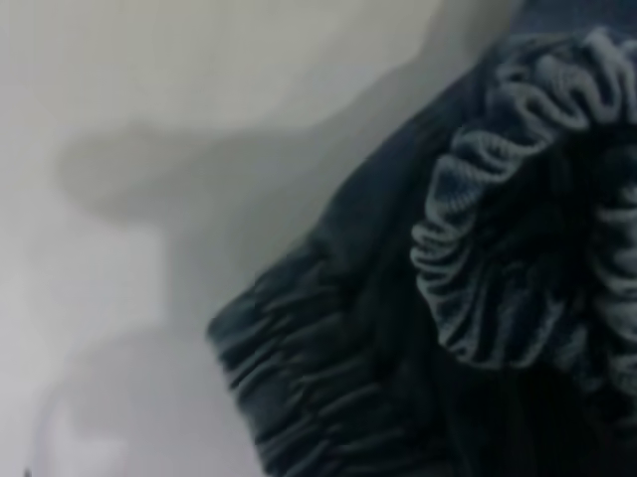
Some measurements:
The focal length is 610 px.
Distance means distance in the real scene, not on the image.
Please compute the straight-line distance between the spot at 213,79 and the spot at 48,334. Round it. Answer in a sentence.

The actual distance between the spot at 213,79 and the spot at 48,334 is close to 9 centimetres.

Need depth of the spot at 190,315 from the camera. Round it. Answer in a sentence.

The distance from the camera to the spot at 190,315 is 18 centimetres.

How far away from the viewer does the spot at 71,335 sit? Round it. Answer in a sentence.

The depth at the spot at 71,335 is 17 centimetres.

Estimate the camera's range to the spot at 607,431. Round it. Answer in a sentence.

The spot at 607,431 lies at roughly 10 centimetres from the camera.

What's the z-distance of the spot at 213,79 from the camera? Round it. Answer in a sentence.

The distance between the lens and the spot at 213,79 is 18 centimetres.

